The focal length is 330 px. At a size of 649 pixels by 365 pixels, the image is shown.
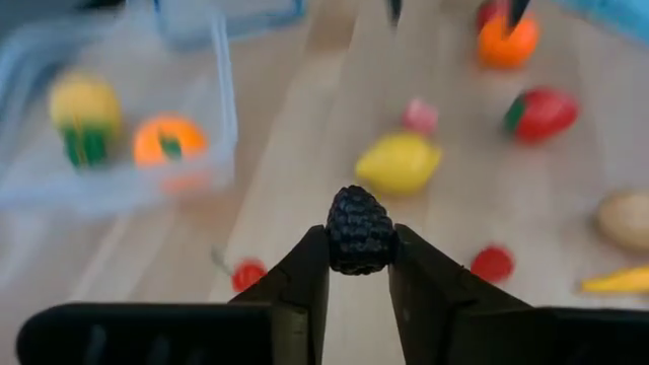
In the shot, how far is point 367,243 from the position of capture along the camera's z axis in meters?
0.096

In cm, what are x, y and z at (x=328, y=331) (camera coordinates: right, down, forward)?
(0.0, 9.2, 20.8)

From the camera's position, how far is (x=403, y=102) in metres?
0.310

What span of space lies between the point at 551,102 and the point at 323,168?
0.184 metres

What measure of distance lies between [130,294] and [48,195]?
0.119 meters

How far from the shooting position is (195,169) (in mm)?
198

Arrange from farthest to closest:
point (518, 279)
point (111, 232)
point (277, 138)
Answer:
point (277, 138)
point (111, 232)
point (518, 279)

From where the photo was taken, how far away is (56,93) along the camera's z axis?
259 millimetres

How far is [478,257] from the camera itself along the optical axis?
220 mm

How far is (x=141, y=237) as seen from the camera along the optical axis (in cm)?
24.2

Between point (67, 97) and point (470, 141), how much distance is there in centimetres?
33.2

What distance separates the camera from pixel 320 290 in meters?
0.082

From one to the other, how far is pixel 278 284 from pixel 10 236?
0.288 meters

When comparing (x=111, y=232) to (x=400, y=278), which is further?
(x=111, y=232)

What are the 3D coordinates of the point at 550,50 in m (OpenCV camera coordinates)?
(0.238, -0.145, 0.347)

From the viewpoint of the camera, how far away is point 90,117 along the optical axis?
0.258m

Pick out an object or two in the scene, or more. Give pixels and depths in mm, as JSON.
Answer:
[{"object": "small dark bumpy berry", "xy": [359, 225], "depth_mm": 98}]
